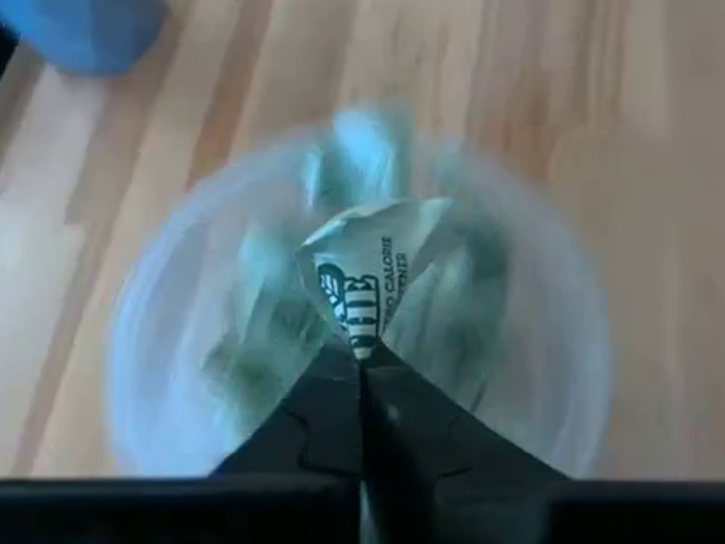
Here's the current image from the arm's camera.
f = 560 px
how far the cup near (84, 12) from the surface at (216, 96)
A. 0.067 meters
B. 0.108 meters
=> A
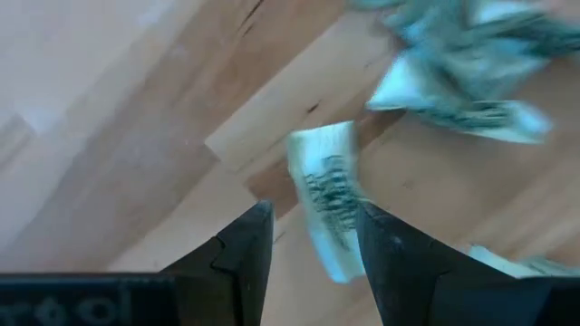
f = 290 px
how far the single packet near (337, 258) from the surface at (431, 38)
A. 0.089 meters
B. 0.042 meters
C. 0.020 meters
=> A
